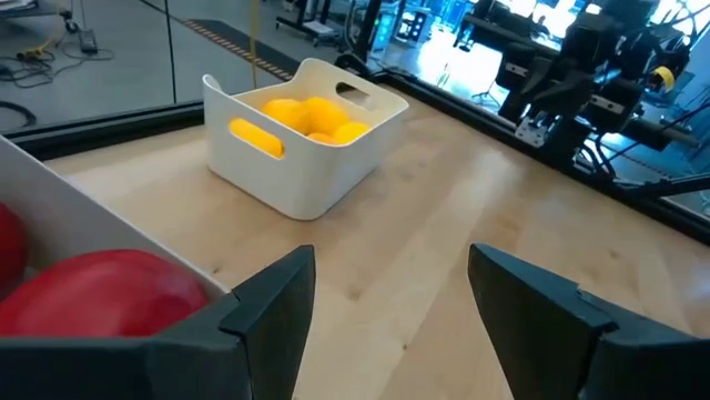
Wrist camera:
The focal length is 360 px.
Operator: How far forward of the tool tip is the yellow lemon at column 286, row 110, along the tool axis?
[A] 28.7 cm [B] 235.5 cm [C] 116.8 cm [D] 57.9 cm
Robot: A
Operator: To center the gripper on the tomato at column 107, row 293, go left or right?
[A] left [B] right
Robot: A
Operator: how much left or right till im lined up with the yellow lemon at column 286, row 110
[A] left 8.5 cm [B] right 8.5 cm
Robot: A
